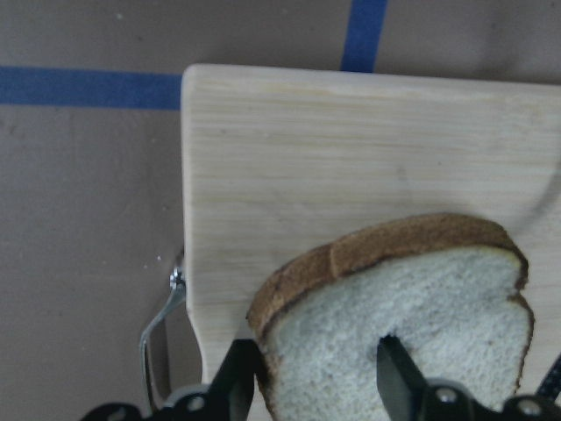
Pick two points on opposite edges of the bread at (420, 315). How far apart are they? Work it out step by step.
True size ≈ 9.5 cm
Opposite edges: (255, 334), (526, 303)
Apparent size = √((526 − 255)² + (334 − 303)²) = 273 px
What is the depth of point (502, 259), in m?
0.128
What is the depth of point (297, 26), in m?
0.107
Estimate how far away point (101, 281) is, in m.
0.140
